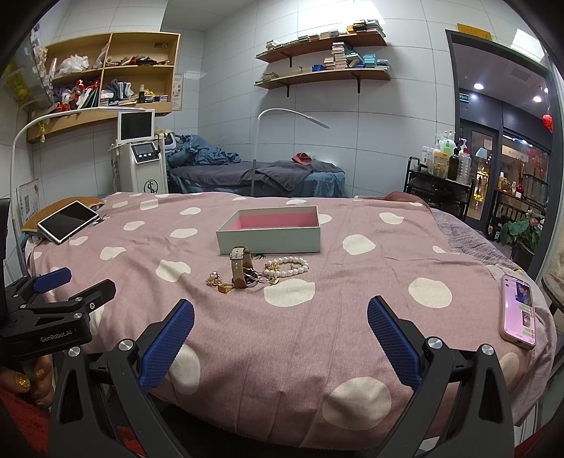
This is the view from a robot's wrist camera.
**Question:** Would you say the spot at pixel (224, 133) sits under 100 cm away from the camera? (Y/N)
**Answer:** N

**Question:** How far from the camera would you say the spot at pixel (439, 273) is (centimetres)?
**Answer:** 27.7 cm

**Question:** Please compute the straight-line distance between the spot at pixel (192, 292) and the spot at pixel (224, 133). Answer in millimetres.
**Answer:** 2553 mm

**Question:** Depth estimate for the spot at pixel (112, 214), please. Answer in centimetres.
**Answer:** 61.5 cm

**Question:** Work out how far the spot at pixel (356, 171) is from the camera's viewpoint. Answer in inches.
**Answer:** 60.4 in

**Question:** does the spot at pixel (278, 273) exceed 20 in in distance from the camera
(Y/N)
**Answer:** N

